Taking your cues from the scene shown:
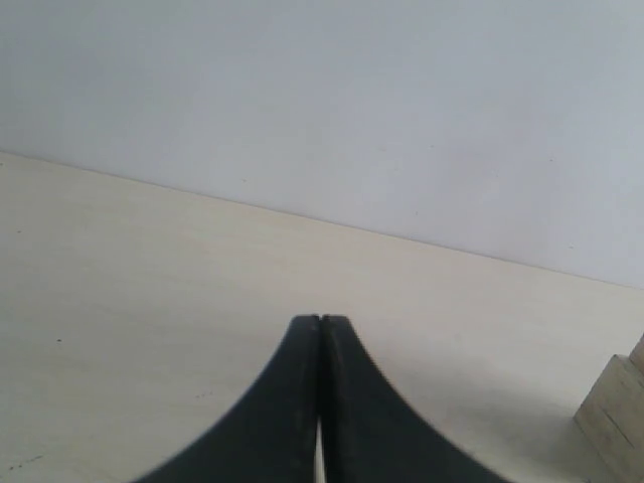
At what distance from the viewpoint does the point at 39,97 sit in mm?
634

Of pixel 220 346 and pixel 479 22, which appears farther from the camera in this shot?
pixel 479 22

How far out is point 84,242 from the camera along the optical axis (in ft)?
1.735

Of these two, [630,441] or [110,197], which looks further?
[110,197]

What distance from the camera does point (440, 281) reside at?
64.4 cm

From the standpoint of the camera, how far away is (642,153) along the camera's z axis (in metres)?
0.679

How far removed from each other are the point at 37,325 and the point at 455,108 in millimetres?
524

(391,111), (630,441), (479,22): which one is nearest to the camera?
(630,441)

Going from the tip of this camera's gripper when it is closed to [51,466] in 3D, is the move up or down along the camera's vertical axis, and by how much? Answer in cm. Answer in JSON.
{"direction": "down", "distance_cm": 12.1}

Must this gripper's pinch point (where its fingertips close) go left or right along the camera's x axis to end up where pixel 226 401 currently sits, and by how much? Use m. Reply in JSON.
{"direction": "left", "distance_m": 0.074}

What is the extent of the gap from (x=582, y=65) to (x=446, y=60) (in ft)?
0.555

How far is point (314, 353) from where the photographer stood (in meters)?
0.096

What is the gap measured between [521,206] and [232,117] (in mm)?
426

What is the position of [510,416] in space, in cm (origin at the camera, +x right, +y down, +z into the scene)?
(17.1, 17.7, 45.0)

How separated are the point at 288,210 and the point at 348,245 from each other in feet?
0.350

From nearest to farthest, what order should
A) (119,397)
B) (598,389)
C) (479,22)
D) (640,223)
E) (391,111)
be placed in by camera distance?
(119,397), (598,389), (479,22), (391,111), (640,223)

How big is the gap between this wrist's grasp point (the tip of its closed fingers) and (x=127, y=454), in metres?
0.274

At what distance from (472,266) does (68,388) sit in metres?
0.533

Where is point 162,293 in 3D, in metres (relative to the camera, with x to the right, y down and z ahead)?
(-0.154, 0.072, 0.484)

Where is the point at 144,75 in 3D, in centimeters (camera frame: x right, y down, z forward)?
(-21.9, -17.9, 62.2)

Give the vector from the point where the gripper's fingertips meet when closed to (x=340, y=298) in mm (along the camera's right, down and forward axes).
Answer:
(21, 56, 431)

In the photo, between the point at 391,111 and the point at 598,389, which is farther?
the point at 391,111

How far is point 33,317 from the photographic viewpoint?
414mm

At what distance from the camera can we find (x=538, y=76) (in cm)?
62.7

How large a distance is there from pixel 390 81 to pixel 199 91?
0.243 m

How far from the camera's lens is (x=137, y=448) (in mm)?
333

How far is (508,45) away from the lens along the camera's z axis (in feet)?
1.995
